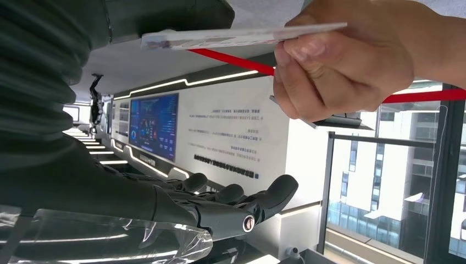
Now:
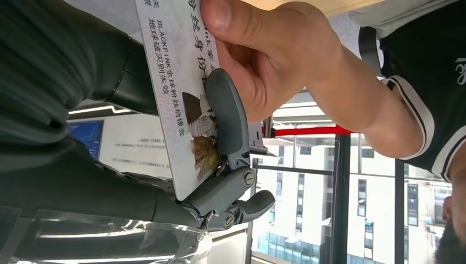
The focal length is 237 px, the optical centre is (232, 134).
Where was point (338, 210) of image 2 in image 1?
[440, 188]
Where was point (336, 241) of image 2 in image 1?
[435, 222]
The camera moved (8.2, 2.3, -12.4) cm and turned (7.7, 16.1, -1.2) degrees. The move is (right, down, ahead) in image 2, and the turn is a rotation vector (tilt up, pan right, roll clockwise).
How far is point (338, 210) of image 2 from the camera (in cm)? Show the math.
Match in image 1: (440, 188)
Lens distortion: small
With the camera's turn undone = (440, 188) rotated by (-7.7, -16.1, 1.2) degrees = (347, 213)
Shift in x = 347 - 338 = 9 px, too small to triangulate
Depth by eye ~ 327.2 cm
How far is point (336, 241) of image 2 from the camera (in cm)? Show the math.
Match in image 1: (435, 222)
Lens distortion: small
With the camera's turn undone = (435, 222) rotated by (-7.7, -16.1, 1.2) degrees = (345, 245)
Shift in x = 345 - 336 = 9 px, too small to triangulate
Depth by eye ~ 322.3 cm
